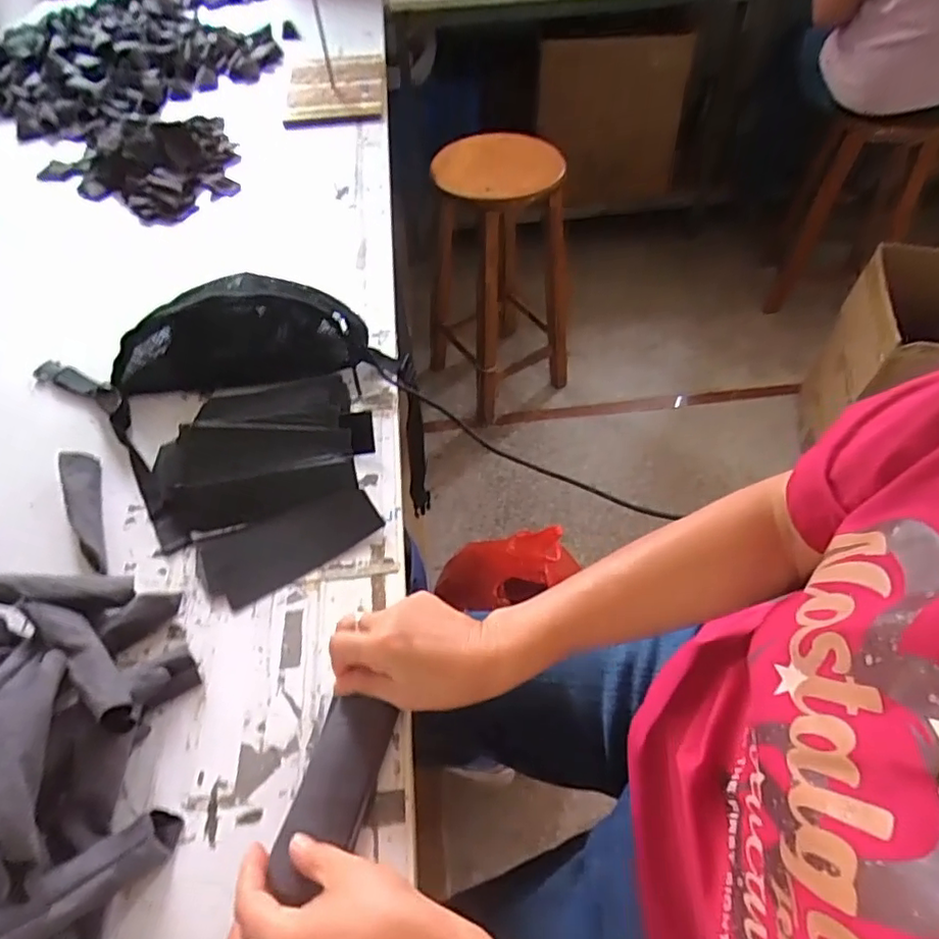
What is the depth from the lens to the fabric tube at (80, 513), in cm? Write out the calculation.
Opposite edges: (85, 453), (93, 570)
Real span parallel to the image plane ≈ 11.1 cm
Apparent span = √((93 − 85)² + (570 − 453)²) = 117 px
Focal length ≈ 610 px
Depth = focal length × real span / apparent span = 610 × 11.1 / 117 = 57.9 cm
